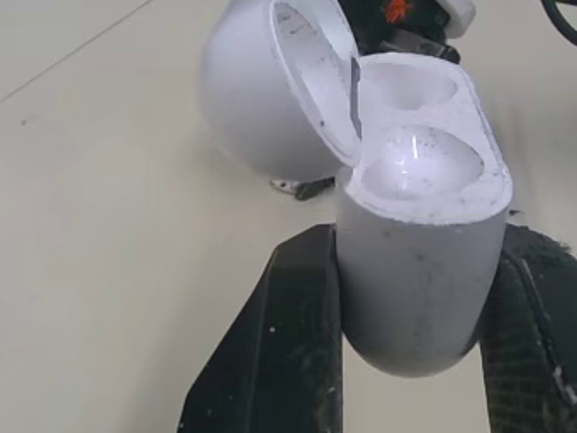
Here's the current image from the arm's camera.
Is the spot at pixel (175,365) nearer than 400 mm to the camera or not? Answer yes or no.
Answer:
Yes.
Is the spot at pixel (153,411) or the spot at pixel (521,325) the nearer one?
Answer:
The spot at pixel (521,325).
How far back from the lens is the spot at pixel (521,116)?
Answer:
394 mm.
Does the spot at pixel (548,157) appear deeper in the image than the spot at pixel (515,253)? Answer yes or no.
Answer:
Yes.
